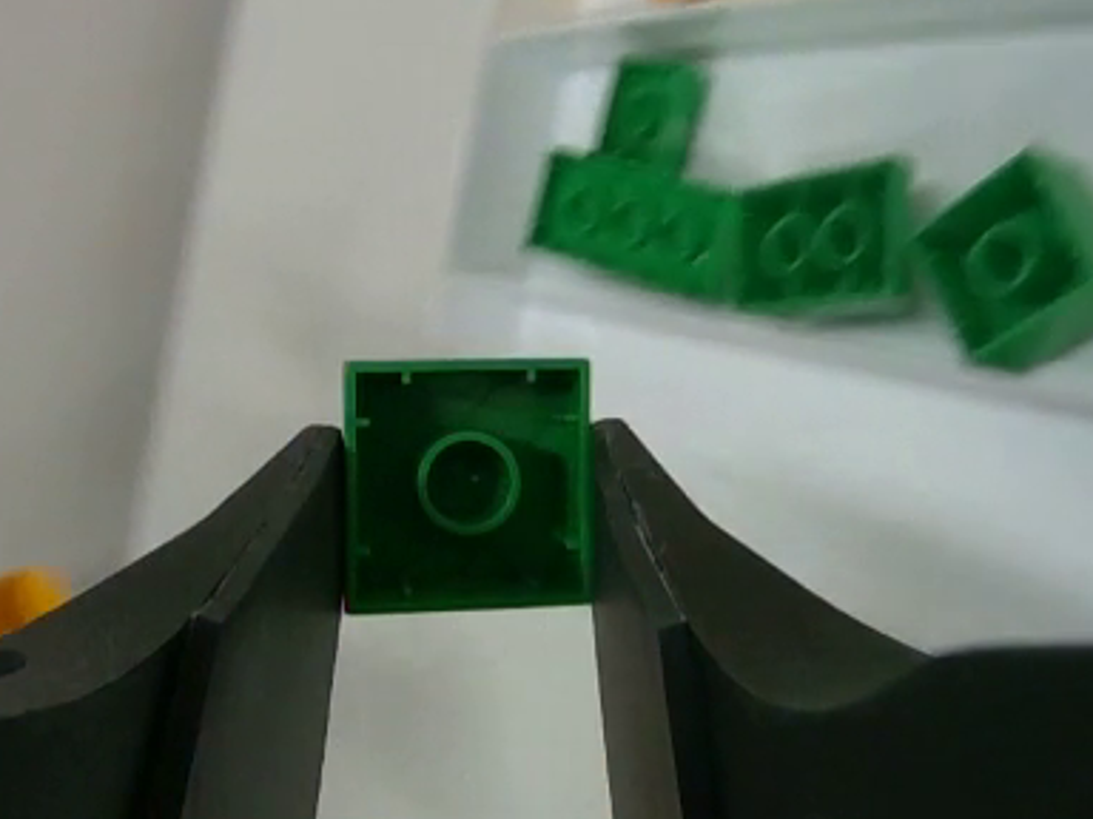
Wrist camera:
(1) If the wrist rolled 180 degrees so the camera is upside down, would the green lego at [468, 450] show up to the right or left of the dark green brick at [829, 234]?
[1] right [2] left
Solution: [1] right
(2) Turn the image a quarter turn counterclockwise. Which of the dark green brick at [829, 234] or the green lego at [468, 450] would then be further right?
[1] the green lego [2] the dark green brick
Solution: [1] the green lego
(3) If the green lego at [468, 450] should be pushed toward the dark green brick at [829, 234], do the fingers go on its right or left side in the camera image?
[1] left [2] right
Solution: [1] left
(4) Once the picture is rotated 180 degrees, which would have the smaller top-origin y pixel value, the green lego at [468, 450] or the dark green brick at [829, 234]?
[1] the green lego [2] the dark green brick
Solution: [1] the green lego
